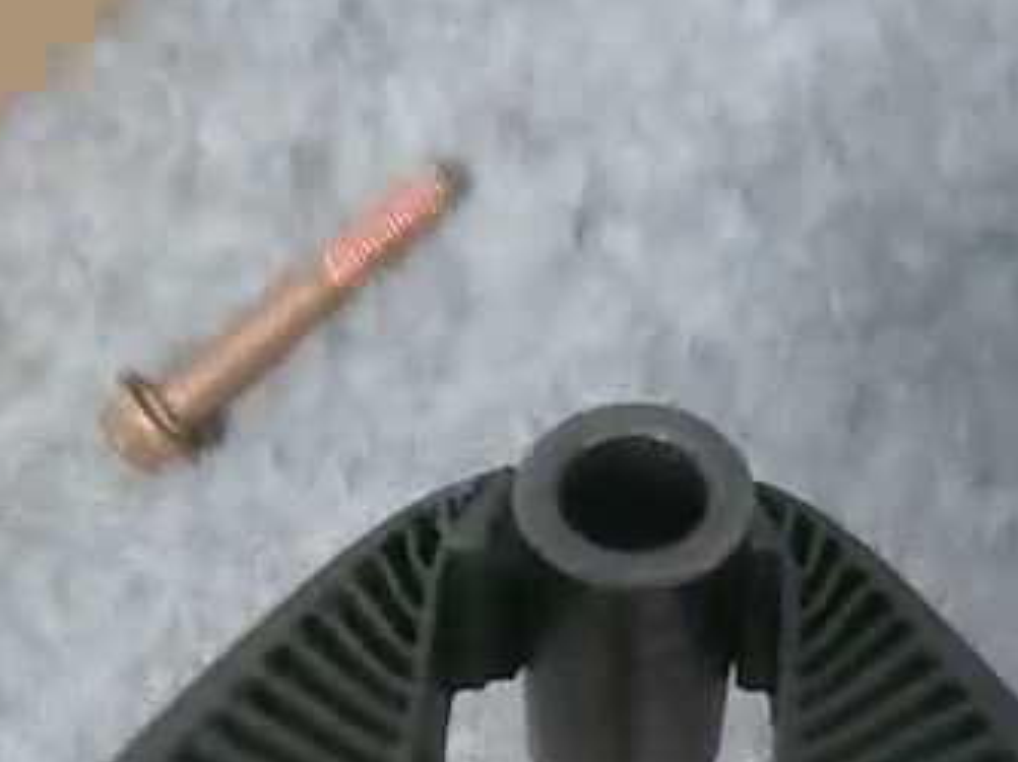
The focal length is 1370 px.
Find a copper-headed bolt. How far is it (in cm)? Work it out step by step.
Pixel: (153, 422)
Edges: (110, 448), (421, 234)
Span in the image = sqrt((421 - 110)^2 + (448 - 234)^2) = 378 px
Actual span: about 6.5 cm
Distance = focal length * actual span / span in the image = 1370 * 6.5 / 378 = 23.6 cm
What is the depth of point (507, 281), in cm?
24.9
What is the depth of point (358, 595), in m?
0.11
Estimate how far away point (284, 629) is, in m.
0.10
